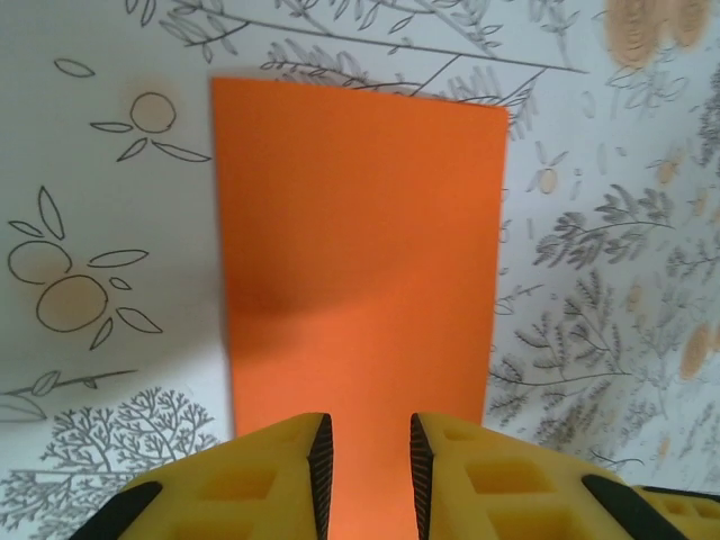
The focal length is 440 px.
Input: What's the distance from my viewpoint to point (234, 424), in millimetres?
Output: Approximately 115 millimeters
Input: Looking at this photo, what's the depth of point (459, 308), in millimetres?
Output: Approximately 150 millimeters
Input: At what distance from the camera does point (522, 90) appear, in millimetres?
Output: Approximately 143 millimeters
